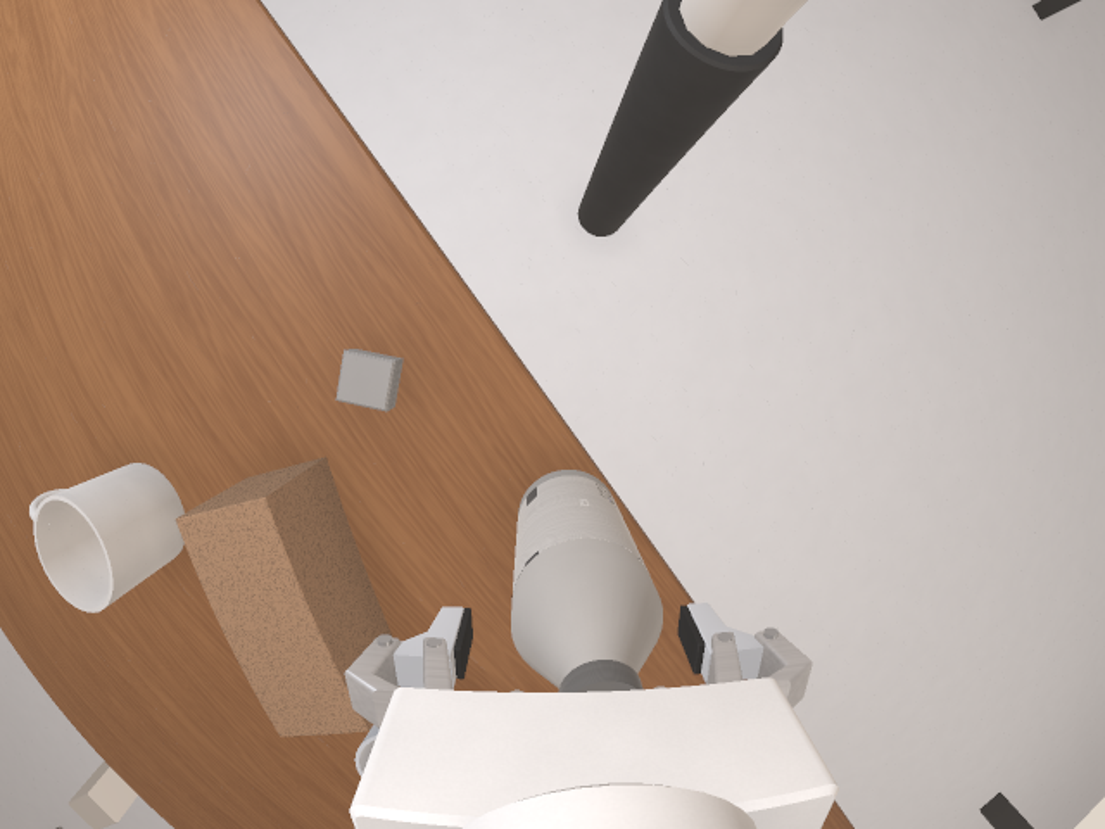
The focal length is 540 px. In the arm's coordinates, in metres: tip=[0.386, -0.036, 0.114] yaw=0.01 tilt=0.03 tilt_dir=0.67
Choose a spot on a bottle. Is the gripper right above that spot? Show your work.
Bottle: at (580, 588)
Spot straight below the gripper: (568, 569)
Gap right in the picture ≈ 0.005 m
Gap up in the picture ≈ -0.004 m
Picture right, in the arm's axes = (cos(yaw), sin(yaw)) = (cos(0.01), sin(0.01)) = (1.000, 0.010)
Picture up, in the arm's axes = (-sin(yaw), cos(yaw)) = (-0.010, 1.000)
Move = gap right × picture right + gap up × picture up = 0.005 × (1.000, 0.010) + (-0.004) × (-0.010, 1.000) = (0.005, -0.004) m
New position = tip + move = (0.386, -0.036) + (0.005, -0.004) = (0.391, -0.040) m
Length of the move = √(0.005² + (-0.004)²) = 0.006 m
Lined up (within 0.02 m)? 0.006 < 0.02, so yes
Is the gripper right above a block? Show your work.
Block: at (368, 379)
Spot straight below the gripper: (568, 569)
Gap right in the picture ≈ -0.115 m
Gap up in the picture ≈ 0.067 m
Picture right, in the arm's axes = (cos(yaw), sin(yaw)) = (cos(0.01), sin(0.01)) = (1.000, 0.010)
Picture up, in the arm's axes = (-sin(yaw), cos(yaw)) = (-0.010, 1.000)
Move = gap right × picture right + gap up × picture up = -0.115 × (1.000, 0.010) + 0.067 × (-0.010, 1.000) = (-0.116, 0.066) m
New position = tip + move = (0.386, -0.036) + (-0.116, 0.066) = (0.270, 0.030) m
Length of the move = √((-0.116)² + 0.066²) = 0.133 m
Lined up (within 0.02 m)? 0.133 ≥ 0.02, so no
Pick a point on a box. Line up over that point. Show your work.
Box: at (289, 593)
Spot straight below the gripper: (568, 569)
Gap right in the picture ≈ -0.150 m
Gap up in the picture ≈ -0.044 m
Picture right, in the arm's axes = (cos(yaw), sin(yaw)) = (cos(0.01), sin(0.01)) = (1.000, 0.010)
Picture up, in the arm's axes = (-sin(yaw), cos(yaw)) = (-0.010, 1.000)
Move = gap right × picture right + gap up × picture up = -0.150 × (1.000, 0.010) + (-0.044) × (-0.010, 1.000) = (-0.150, -0.045) m
New position = tip + move = (0.386, -0.036) + (-0.150, -0.045) = (0.236, -0.081) m
Length of the move = √((-0.150)² + (-0.045)²) = 0.157 m
Lined up before moving (within 0.02 m)? 0.157 ≥ 0.02, so no
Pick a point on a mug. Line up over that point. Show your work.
Mug: at (123, 529)
Spot straight below the gripper: (568, 569)
Gap right in the picture ≈ -0.291 m
Gap up in the picture ≈ -0.025 m, after correcting for the viewing angle (in raw pixels, the point is above the landing spot)
Picture right, in the arm's axes = (cos(yaw), sin(yaw)) = (cos(0.01), sin(0.01)) = (1.000, 0.010)
Picture up, in the arm's axes = (-sin(yaw), cos(yaw)) = (-0.010, 1.000)
Move = gap right × picture right + gap up × picture up = -0.291 × (1.000, 0.010) + (-0.025) × (-0.010, 1.000) = (-0.291, -0.028) m
New position = tip + move = (0.386, -0.036) + (-0.291, -0.028) = (0.095, -0.064) m
Length of the move = √((-0.291)² + (-0.028)²) = 0.292 m
Lined up before moving (within 0.02 m)? 0.292 ≥ 0.02, so no
